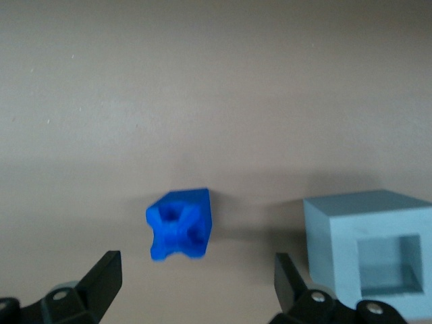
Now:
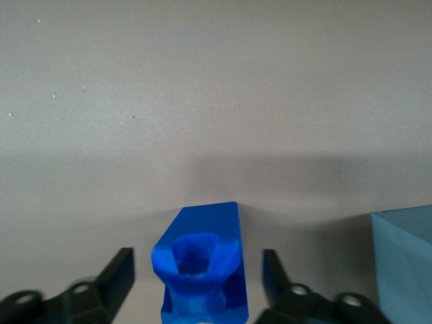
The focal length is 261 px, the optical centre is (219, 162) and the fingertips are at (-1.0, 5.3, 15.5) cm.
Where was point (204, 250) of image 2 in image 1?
[179, 211]
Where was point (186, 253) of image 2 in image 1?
[168, 213]
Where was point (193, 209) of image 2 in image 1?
[176, 192]
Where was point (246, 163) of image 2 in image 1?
[217, 161]
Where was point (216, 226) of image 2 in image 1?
[189, 199]
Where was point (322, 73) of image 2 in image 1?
[270, 99]
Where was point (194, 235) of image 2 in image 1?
[173, 202]
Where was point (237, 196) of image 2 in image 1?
[210, 185]
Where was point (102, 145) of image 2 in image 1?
[113, 145]
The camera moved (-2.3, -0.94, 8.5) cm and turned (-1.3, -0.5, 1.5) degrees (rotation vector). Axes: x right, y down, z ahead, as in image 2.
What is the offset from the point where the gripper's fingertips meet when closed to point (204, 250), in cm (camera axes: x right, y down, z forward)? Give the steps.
In image 1: (179, 211)
Lens distortion: small
Without the rotation = (179, 211) rotated by (1.3, 0.5, -1.5) degrees = (183, 206)
Shift in y = 206 − 250 = -44 px
Pixels from centre = 206 − 162 = 44 px
Depth = (focal length × move down − pixels from centre × move ahead) ÷ shift = (261 × (-0.94) − 44 × 8.5) ÷ (-44) = (-245.34 − 374) ÷ (-44) = -619.34 ÷ (-44) = 14.1 cm
Right of the camera = (x − centre x) × depth ÷ focal length = (204 − 219) × 14.1 ÷ 261 = -0.8 cm
Down from the camera = (y − centre y) × depth ÷ focal length = (250 − 162) × 14.1 ÷ 261 = 4.8 cm
Offset = (right, down, depth) − fingertips = (-0.8, 4.8, 14.1) − (-1.0, 5.3, 15.5) = (0.2, -0.5, -1.4) cm
Between the fingers? yes
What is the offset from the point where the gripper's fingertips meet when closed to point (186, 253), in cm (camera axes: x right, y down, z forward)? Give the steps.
In image 1: (168, 213)
Lens distortion: small
Without the rotation = (168, 213) rotated by (1.3, 0.5, -1.5) degrees = (172, 208)
Shift in y = 208 − 253 = -45 px
Pixels from centre = 208 − 162 = 46 px
Depth = (focal length × move down − pixels from centre × move ahead) ÷ shift = (261 × (-0.94) − 46 × 8.5) ÷ (-45) = (-245.34 − 391) ÷ (-45) = -636.34 ÷ (-45) = 14.1 cm
Right of the camera = (x − centre x) × depth ÷ focal length = (186 − 219) × 14.1 ÷ 261 = -1.8 cm
Down from the camera = (y − centre y) × depth ÷ focal length = (253 − 162) × 14.1 ÷ 261 = 4.9 cm
Offset = (right, down, depth) − fingertips = (-1.8, 4.9, 14.1) − (-1.0, 5.3, 15.5) = (-0.8, -0.4, -1.4) cm
Between the fingers? yes
